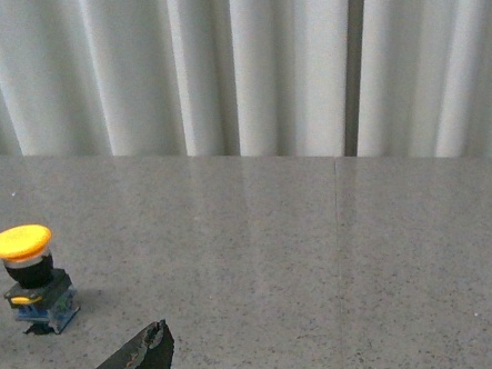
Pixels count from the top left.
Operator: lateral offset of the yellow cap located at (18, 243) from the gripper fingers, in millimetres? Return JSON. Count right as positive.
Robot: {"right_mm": -203}
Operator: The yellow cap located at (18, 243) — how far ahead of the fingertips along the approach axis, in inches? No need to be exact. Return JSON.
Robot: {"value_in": 7}
